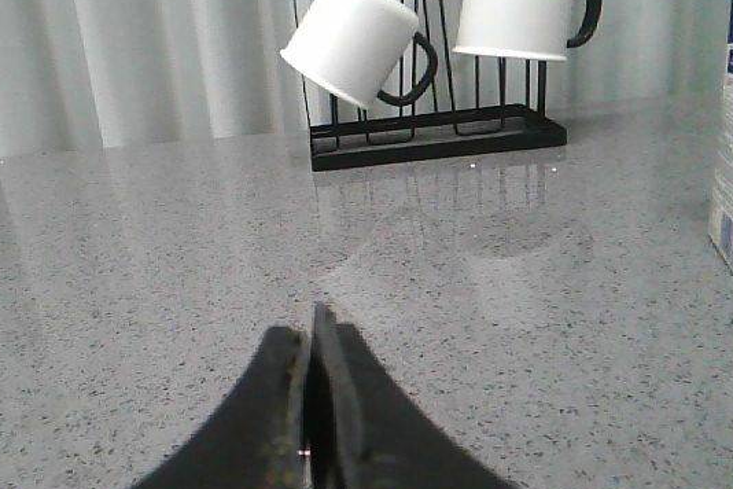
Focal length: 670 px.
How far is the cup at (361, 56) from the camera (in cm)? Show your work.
True size ≈ 8.7 cm
Opposite edges: (337, 95), (397, 0)
Apparent size = sqrt((397 - 337)^2 + (95 - 0)^2) = 112 px
Distance = focal length * true size / apparent size = 670 * 8.7 / 112 = 52.0 cm
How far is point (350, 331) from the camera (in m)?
0.116
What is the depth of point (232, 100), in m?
0.773
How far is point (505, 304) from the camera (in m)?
0.343
